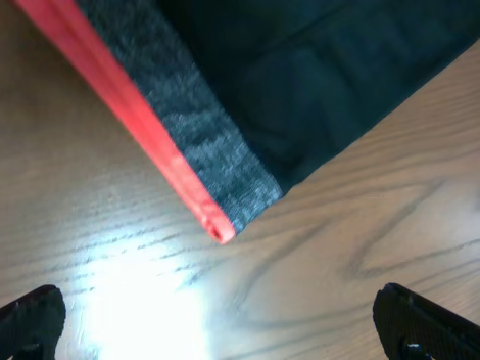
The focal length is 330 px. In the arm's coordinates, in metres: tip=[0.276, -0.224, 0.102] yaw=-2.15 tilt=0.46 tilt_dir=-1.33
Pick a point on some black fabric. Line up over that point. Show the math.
Black fabric: pixel (313, 64)
Going straight down, the gripper lands at: (160, 218)
Gap right in the image ≈ 0.097 m
Gap up in the image ≈ 0.096 m
Image right, in the arm's axes = (cos(yaw), sin(yaw)) = (cos(-2.15), sin(-2.15)) = (-0.547, -0.837)
Image up, in the arm's axes = (-sin(yaw), cos(yaw)) = (0.837, -0.547)
Move = gap right × image right + gap up × image up = 0.097 × (-0.547, -0.837) + 0.096 × (0.837, -0.547) = (0.027, -0.134) m
Goal = tip + move = (0.276, -0.224) + (0.027, -0.134) = (0.303, -0.358) m
Length of the move = √(0.027² + (-0.134)²) = 0.137 m
Lined up already (within 0.02 m)? 0.137 ≥ 0.02, so no
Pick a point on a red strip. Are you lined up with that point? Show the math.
Red strip: pixel (58, 18)
Going straight down, the gripper lands at: (160, 218)
Gap right in the image ≈ -0.050 m
Gap up in the image ≈ 0.104 m
Image right, in the arm's axes = (cos(yaw), sin(yaw)) = (cos(-2.15), sin(-2.15)) = (-0.547, -0.837)
Image up, in the arm's axes = (-sin(yaw), cos(yaw)) = (0.837, -0.547)
Move = gap right × image right + gap up × image up = -0.050 × (-0.547, -0.837) + 0.104 × (0.837, -0.547) = (0.114, -0.015) m
Goal = tip + move = (0.276, -0.224) + (0.114, -0.015) = (0.390, -0.239) m
Length of the move = √(0.114² + (-0.015)²) = 0.115 m
Lined up (within 0.02 m)? 0.115 ≥ 0.02, so no
